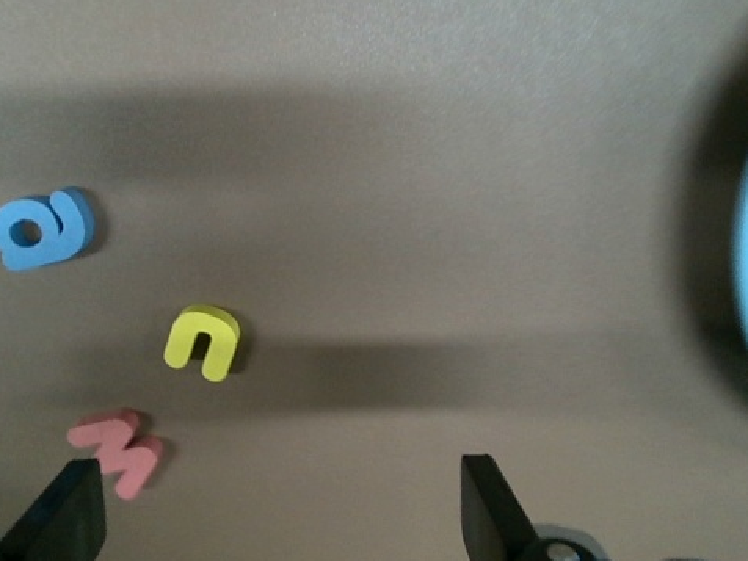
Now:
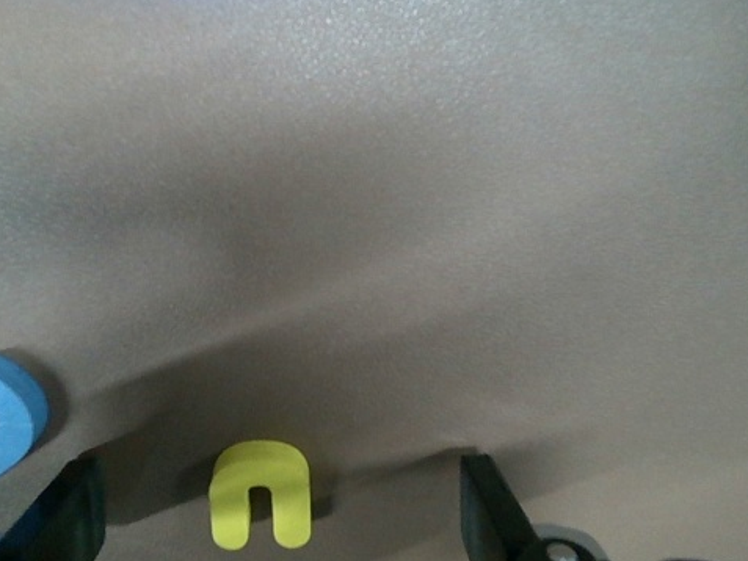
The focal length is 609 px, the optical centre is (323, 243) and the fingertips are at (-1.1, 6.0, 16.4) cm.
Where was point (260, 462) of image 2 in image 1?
[211, 318]
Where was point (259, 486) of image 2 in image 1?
[205, 332]
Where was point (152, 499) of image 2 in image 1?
[136, 317]
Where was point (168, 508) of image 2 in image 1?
[143, 327]
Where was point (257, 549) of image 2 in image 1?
[188, 375]
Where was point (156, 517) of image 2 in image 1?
[132, 332]
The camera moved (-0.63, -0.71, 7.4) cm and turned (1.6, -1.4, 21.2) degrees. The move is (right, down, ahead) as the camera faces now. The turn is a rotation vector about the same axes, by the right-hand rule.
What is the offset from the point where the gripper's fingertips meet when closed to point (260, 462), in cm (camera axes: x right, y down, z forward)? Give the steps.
In image 1: (211, 318)
Lens distortion: small
Corrected for the turn = (211, 318) rotated by (-1.6, 1.4, -21.2) degrees = (263, 367)
Disparity in y = 367 − 462 = -95 px
Pixels from centre = 367 − 243 = 124 px
Depth = (focal length × move down − pixels from centre × move ahead) ÷ disparity = (609 × (-0.71) − 124 × 7.4) ÷ (-95) = (-432.39 − 917.6) ÷ (-95) = -1349.99 ÷ (-95) = 14.2 cm
Right of the camera = (x − centre x) × depth ÷ focal length = (260 − 323) × 14.2 ÷ 609 = -1.5 cm
Down from the camera = (y − centre y) × depth ÷ focal length = (462 − 243) × 14.2 ÷ 609 = 5.1 cm
From the fingertips = (right, down, depth) − fingertips = (-1.5, 5.1, 14.2) − (-1.1, 6.0, 16.4) = (-0.4, -0.9, -2.2) cm
Between the fingers? maybe
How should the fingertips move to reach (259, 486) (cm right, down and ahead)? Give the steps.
In image 1: (205, 332)
Lens distortion: small
Corrected for the turn = (205, 332) rotated by (-1.6, 1.4, -21.2) degrees = (263, 383)
Disparity in y = 383 − 486 = -103 px
Pixels from centre = 383 − 243 = 140 px
Depth = (focal length × move down − pixels from centre × move ahead) ÷ disparity = (609 × (-0.71) − 140 × 7.4) ÷ (-103) = (-432.39 − 1036) ÷ (-103) = -1468.39 ÷ (-103) = 14.3 cm
Right of the camera = (x − centre x) × depth ÷ focal length = (259 − 323) × 14.3 ÷ 609 = -1.5 cm
Down from the camera = (y − centre y) × depth ÷ focal length = (486 − 243) × 14.3 ÷ 609 = 5.7 cm
From the fingertips = (right, down, depth) − fingertips = (-1.5, 5.7, 14.3) − (-1.1, 6.0, 16.4) = (-0.4, -0.3, -2.1) cm
Between the fingers? yes
